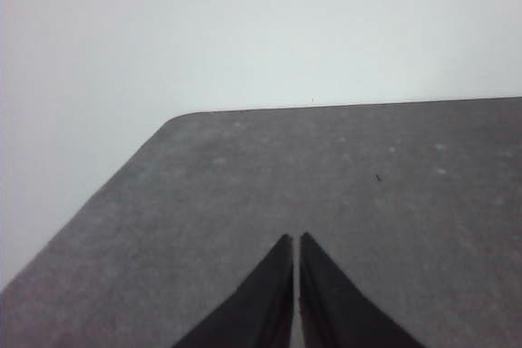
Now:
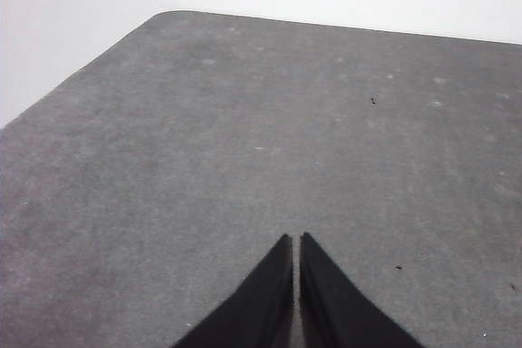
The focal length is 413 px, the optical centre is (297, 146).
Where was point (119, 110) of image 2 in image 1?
[138, 224]
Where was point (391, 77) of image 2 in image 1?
[393, 150]
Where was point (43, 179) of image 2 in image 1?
[72, 308]
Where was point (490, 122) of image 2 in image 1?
[496, 184]
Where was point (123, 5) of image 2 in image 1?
[137, 117]
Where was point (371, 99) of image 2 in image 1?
[377, 176]
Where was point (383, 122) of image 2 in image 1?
[391, 199]
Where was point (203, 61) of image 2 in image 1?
[213, 161]
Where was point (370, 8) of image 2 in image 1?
[364, 85]
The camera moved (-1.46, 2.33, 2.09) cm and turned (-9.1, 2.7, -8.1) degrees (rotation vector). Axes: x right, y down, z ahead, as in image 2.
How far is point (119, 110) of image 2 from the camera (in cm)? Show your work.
In image 1: (138, 224)
Lens distortion: small
Corrected for the turn = (138, 224) rotated by (9.1, -2.7, 8.1) degrees = (113, 134)
Shift in y = 134 - 110 = 24 px
Pixels from centre = 134 - 146 = -12 px
Depth = (focal length × move down - pixels from centre × move ahead) / shift = (413 × 2.33 - (-12) × 2.09) / 24 = (962.29 - (-25.08)) / 24 = 987.37 / 24 = 41.1 cm
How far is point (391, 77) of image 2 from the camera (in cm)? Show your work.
In image 1: (393, 150)
Lens distortion: small
Corrected for the turn = (393, 150) rotated by (9.1, -2.7, 8.1) degrees = (377, 97)
Shift in y = 97 - 77 = 20 px
Pixels from centre = 97 - 146 = -49 px
Depth = (focal length × move down - pixels from centre × move ahead) / shift = (413 × 2.33 - (-49) × 2.09) / 20 = (962.29 - (-102.41)) / 20 = 1064.7 / 20 = 53.2 cm
